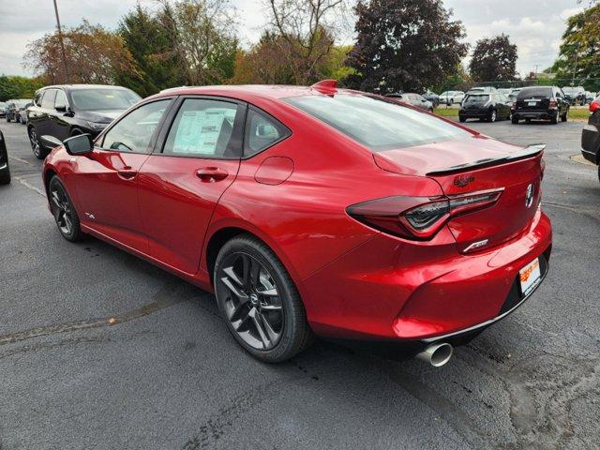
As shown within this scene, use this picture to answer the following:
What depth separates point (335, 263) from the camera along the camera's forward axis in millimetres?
2018

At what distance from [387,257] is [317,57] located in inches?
1025

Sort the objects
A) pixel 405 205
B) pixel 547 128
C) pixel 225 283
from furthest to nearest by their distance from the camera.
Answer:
pixel 547 128
pixel 225 283
pixel 405 205

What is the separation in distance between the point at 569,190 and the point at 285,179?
19.8 feet

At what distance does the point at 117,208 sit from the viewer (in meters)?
3.55

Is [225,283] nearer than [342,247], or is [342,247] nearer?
[342,247]

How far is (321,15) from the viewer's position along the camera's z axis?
25.0 meters

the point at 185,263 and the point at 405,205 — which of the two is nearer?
the point at 405,205

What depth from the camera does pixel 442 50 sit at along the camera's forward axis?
33062 millimetres

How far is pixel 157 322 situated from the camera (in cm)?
306

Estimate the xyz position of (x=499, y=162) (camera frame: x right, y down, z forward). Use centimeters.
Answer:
(93, -29, 211)

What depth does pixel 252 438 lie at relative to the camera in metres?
2.03

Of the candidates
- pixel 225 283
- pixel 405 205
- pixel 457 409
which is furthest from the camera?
pixel 225 283

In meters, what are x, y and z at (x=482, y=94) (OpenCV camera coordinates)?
(8.40, -6.02, 20.84)

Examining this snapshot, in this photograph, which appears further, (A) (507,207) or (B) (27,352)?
(B) (27,352)

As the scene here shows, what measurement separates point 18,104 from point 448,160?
34653mm

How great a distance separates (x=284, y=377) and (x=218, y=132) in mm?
1487

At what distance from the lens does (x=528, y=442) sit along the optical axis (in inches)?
77.9

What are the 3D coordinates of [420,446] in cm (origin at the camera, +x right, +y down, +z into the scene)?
(52, 96, 196)

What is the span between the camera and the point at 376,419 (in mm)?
2133

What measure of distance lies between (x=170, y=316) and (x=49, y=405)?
99 cm

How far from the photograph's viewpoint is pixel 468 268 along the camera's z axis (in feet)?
6.44

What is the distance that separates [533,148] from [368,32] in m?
34.1
